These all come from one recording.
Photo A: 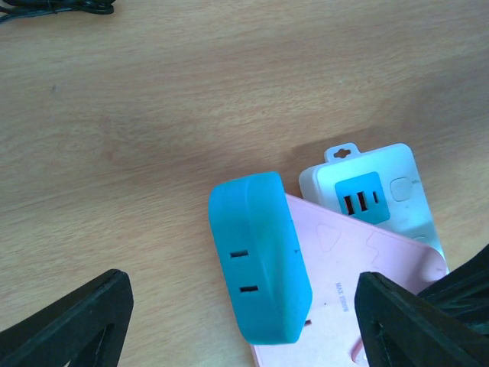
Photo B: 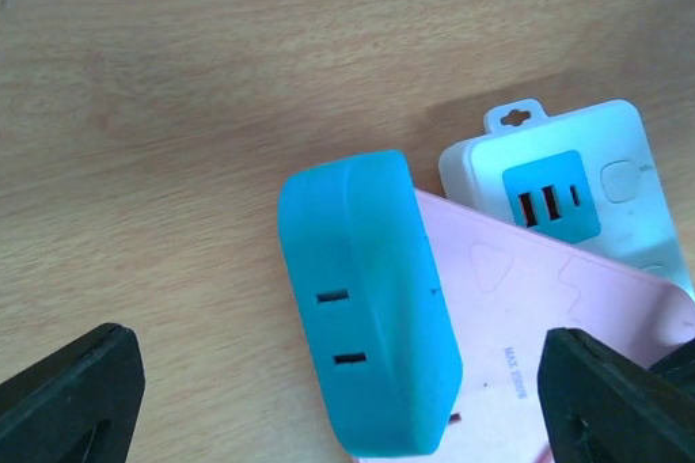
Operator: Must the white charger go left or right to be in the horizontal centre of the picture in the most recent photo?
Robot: Left
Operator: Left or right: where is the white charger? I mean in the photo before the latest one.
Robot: Right
